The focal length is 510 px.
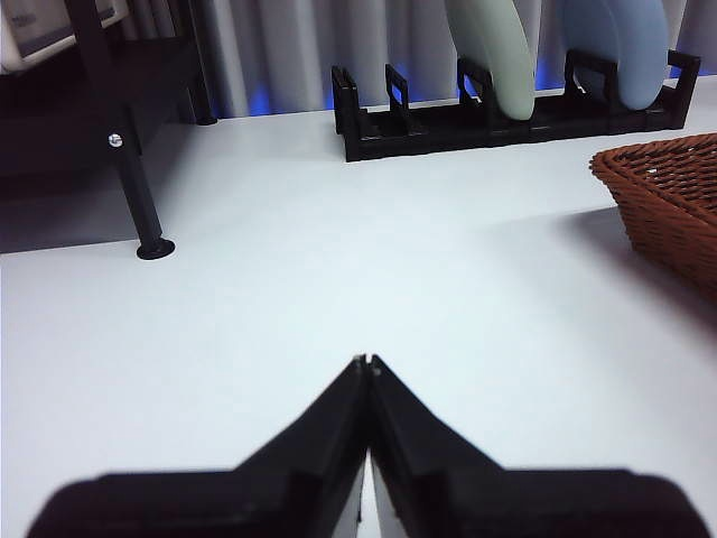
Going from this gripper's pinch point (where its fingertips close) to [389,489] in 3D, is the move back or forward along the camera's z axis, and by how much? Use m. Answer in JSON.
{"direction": "back", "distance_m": 0.041}

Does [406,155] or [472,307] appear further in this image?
[406,155]

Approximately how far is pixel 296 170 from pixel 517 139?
0.255 m

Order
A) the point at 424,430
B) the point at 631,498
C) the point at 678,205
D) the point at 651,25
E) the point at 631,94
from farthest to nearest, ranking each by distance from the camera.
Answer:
1. the point at 631,94
2. the point at 651,25
3. the point at 678,205
4. the point at 424,430
5. the point at 631,498

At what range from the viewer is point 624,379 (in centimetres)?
27.1

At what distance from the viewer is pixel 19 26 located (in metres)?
0.341

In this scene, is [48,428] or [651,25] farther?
[651,25]

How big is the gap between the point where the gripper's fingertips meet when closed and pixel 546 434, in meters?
0.149

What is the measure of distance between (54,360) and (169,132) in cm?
45.3

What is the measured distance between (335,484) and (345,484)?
12mm

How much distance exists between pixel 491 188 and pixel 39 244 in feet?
1.319

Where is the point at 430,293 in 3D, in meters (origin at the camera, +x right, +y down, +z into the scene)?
(0.044, 0.016, 0.348)

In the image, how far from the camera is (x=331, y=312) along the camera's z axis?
334 mm

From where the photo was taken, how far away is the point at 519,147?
1.895 ft

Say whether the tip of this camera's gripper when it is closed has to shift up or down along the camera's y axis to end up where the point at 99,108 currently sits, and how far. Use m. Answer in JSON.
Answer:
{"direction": "up", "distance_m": 0.133}

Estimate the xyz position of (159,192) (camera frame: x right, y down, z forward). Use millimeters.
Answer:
(-209, -78, 514)

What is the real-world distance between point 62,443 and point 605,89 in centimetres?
62.0

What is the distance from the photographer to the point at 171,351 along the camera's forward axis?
30.7 cm

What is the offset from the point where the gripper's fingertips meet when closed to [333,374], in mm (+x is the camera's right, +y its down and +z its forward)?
(-19, 32, 151)

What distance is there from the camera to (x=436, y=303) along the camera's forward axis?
0.337 metres

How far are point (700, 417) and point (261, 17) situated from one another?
2.274 feet

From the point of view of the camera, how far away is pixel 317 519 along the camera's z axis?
70mm

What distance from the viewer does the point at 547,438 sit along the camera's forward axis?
0.241m

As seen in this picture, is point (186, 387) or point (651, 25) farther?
point (651, 25)

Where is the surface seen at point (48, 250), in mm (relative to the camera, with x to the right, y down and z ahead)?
(-261, -16, 420)

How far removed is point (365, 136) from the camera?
22.50 inches

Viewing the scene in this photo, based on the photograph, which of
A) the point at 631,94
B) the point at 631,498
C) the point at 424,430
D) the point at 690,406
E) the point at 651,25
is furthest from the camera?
the point at 631,94
